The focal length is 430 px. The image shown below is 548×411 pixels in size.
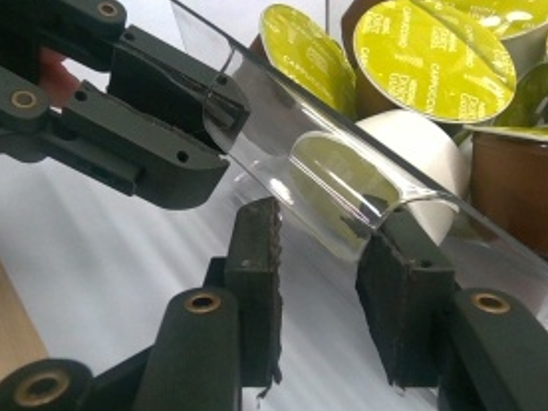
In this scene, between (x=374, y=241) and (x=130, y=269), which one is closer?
(x=374, y=241)

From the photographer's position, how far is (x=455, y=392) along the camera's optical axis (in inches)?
2.52

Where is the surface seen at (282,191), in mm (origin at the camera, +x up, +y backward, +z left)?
(3, -106, -2)

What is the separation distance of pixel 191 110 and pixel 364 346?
0.373ft

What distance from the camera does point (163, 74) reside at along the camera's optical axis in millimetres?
117

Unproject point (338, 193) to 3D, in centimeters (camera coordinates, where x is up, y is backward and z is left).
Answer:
(0.3, -9.4, -1.4)

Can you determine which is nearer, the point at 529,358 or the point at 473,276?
the point at 529,358

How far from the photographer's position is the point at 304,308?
180 millimetres

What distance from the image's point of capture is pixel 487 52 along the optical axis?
134mm

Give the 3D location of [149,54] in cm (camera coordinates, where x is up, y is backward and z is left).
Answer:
(4.1, -11.8, 3.4)

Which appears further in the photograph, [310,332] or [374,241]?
[310,332]

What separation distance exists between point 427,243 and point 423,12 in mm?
95

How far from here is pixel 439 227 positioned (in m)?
0.084

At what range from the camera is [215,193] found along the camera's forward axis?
0.220 m

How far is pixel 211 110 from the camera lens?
10.7 cm

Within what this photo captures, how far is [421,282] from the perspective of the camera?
0.067m

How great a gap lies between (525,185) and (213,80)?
0.074 meters

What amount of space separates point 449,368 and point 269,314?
2.9 centimetres

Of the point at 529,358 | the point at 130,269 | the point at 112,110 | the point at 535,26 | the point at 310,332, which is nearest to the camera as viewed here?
the point at 529,358

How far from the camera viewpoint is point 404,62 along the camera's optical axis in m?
0.123

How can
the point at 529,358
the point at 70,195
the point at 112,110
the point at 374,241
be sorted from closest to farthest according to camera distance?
the point at 529,358 → the point at 374,241 → the point at 112,110 → the point at 70,195

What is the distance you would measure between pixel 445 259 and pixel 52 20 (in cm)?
12.0

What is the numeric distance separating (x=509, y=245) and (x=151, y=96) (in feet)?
0.324
